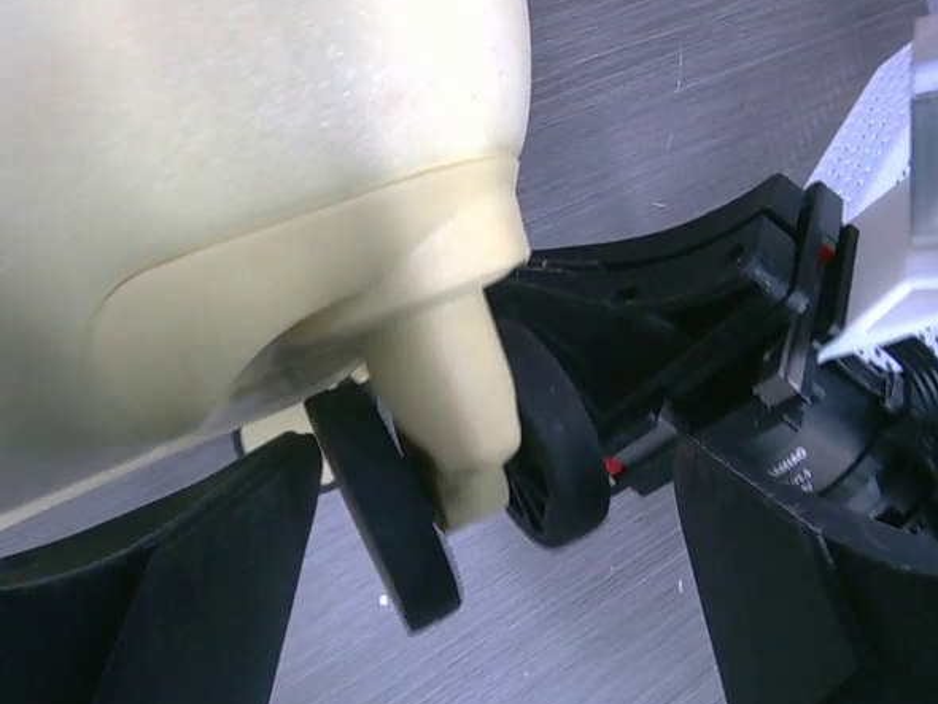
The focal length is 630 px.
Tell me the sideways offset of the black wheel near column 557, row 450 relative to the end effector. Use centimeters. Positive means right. +1.3
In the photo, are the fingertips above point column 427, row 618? yes
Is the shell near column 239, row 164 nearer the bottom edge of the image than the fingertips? no
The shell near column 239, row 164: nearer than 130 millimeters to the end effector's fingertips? yes
